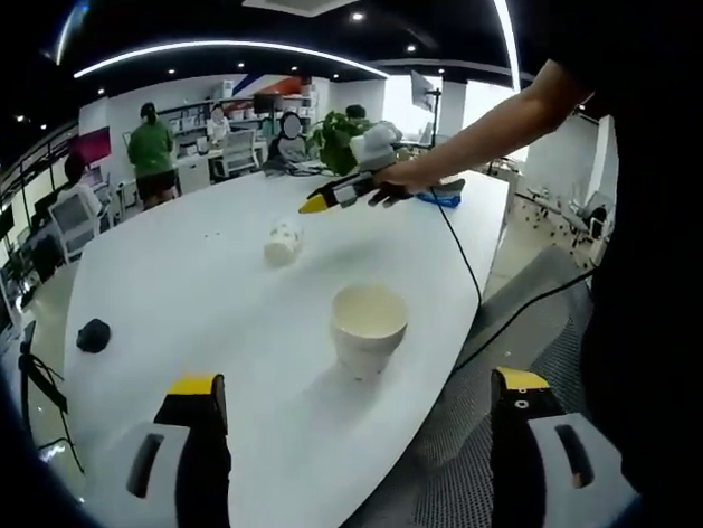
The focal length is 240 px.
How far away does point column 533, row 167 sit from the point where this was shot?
About 360.5 cm from the camera.

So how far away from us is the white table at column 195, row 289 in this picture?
Around 37.0 cm.

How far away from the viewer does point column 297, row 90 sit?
523.4 cm or so.

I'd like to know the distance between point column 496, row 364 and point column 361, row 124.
86.2 cm

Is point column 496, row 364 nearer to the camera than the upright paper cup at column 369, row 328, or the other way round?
The upright paper cup at column 369, row 328 is nearer.

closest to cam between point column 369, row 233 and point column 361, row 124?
Point column 369, row 233 sits closer.

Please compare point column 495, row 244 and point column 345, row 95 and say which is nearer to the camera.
point column 495, row 244

